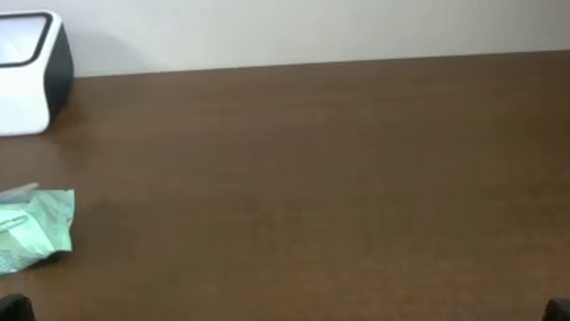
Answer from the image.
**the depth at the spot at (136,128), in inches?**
20.0 inches

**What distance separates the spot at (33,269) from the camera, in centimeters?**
34.8 centimeters

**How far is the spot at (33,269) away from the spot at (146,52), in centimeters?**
33.4 centimeters

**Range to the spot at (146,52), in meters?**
0.613 meters

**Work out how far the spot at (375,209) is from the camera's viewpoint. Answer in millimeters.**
386 millimeters

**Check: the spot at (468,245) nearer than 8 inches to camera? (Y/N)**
N

